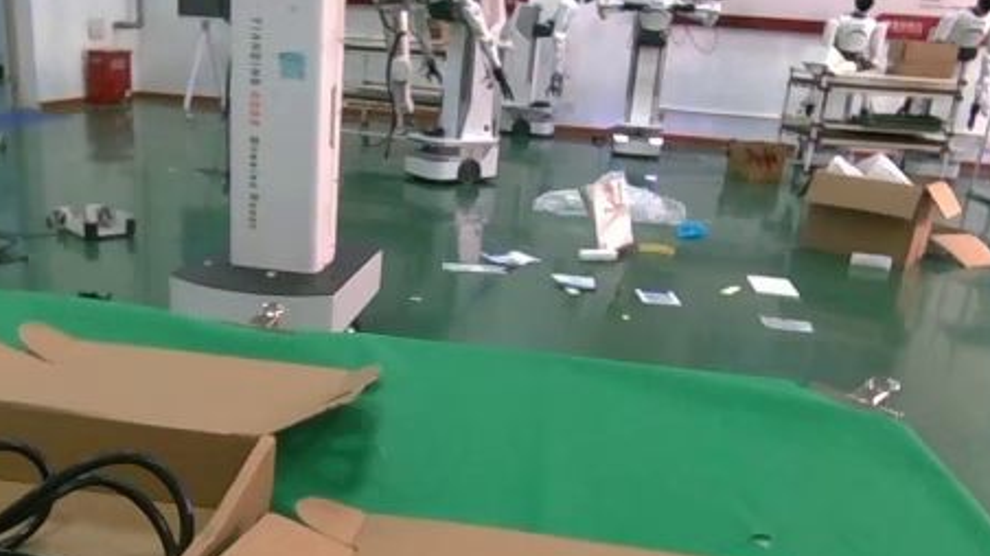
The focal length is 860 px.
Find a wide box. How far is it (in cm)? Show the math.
Position in the image: (859, 215)
Opposite edges: (897, 266), (905, 185)
Size in the image = sqrt((905 - 897)^2 + (266 - 185)^2) = 81 px
Real size ≈ 39.8 cm
Depth = focal length * real size / size in the image = 860 * 39.8 / 81 = 422.6 cm
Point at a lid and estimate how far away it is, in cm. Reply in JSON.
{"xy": [134, 384], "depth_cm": 64.1}
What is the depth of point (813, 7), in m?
6.272
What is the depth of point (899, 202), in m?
4.182
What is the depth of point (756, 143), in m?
6.233
